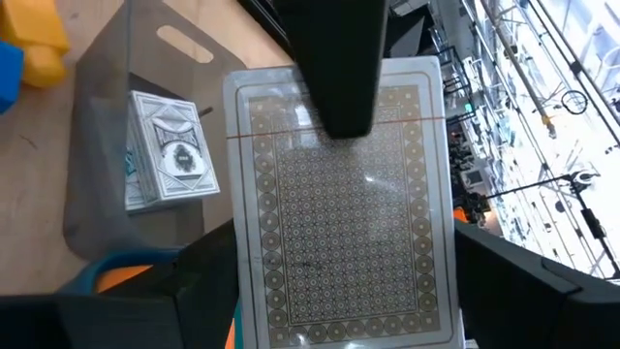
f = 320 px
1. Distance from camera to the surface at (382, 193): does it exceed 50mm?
Yes.
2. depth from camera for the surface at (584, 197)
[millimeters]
3544mm.
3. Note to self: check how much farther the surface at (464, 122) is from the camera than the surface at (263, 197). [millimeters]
4663mm.
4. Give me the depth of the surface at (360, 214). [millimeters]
92mm.
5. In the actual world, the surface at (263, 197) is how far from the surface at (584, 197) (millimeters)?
4667mm.
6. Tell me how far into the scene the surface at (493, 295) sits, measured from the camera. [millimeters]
75mm.
